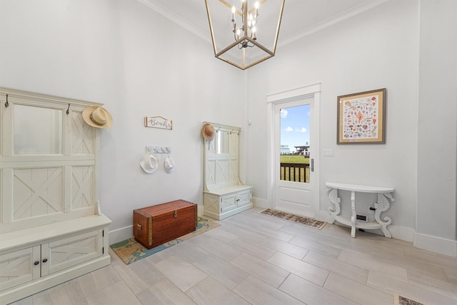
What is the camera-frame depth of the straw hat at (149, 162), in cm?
285.7
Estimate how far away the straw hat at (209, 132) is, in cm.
366.2
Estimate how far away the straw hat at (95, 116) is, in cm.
224.4
